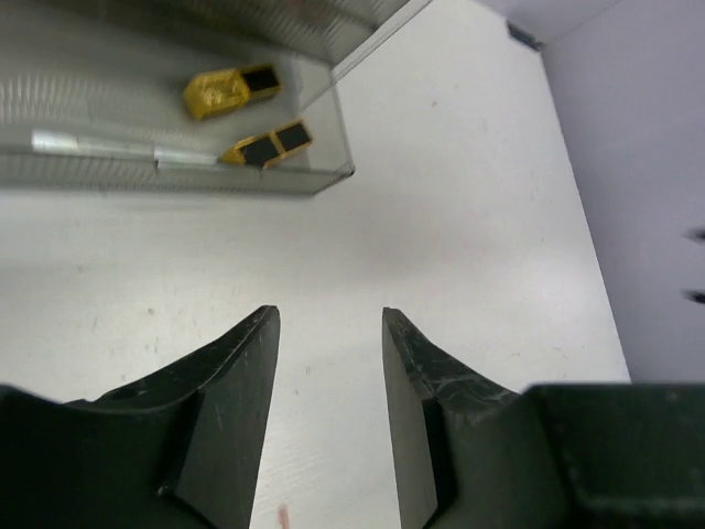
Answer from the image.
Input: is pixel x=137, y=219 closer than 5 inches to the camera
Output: no
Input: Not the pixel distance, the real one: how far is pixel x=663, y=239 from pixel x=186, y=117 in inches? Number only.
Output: 31.3
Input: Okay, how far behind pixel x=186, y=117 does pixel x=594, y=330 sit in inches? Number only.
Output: 14.5
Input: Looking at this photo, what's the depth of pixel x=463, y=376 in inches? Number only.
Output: 3.4
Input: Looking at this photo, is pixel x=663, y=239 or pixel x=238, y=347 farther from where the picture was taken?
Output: pixel x=663, y=239
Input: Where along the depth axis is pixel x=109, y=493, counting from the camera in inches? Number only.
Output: 2.0
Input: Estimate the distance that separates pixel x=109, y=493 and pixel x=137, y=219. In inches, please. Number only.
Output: 10.4
